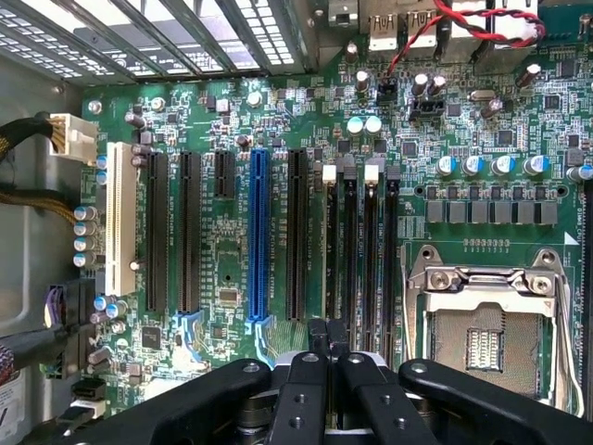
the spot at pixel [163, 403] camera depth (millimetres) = 86
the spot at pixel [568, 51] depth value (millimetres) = 174
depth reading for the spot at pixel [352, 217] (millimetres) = 188
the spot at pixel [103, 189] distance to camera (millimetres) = 214
